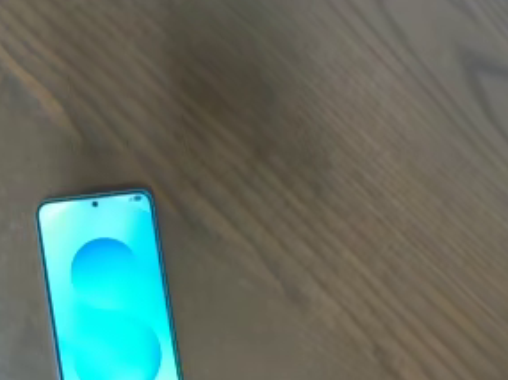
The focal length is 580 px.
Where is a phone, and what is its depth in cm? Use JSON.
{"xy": [102, 257], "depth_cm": 33.8}
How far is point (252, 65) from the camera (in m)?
0.39
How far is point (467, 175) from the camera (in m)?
0.44
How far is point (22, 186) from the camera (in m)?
0.34
